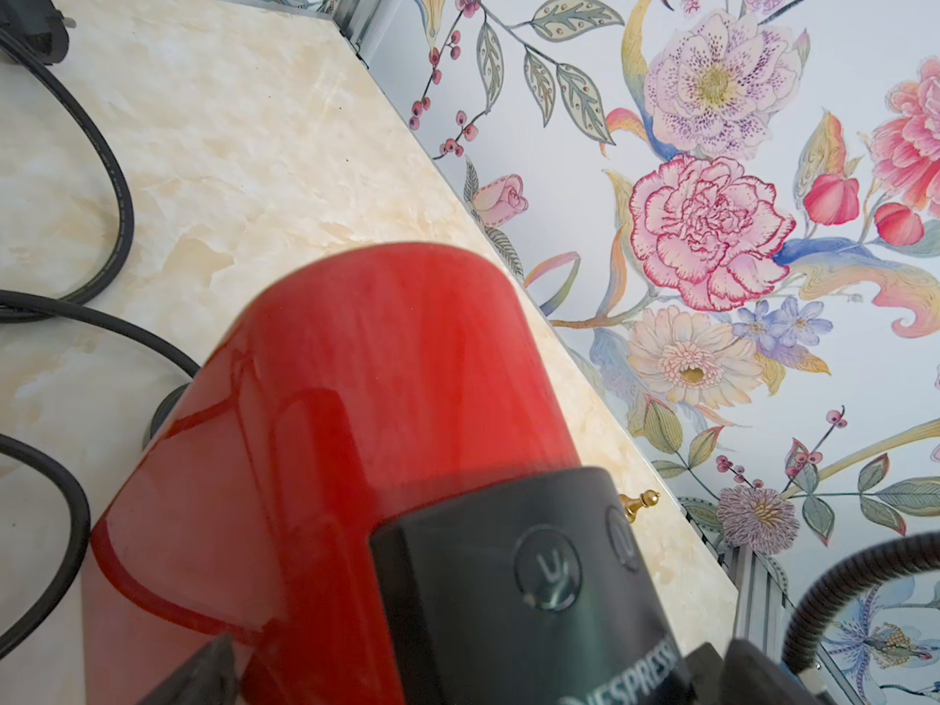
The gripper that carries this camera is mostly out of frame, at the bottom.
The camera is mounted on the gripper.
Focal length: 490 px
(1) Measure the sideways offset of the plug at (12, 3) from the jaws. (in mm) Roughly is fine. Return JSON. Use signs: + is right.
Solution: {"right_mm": -242}
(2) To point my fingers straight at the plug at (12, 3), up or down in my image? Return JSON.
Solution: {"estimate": "up"}
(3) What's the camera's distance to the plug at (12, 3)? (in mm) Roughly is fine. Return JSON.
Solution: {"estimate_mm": 254}
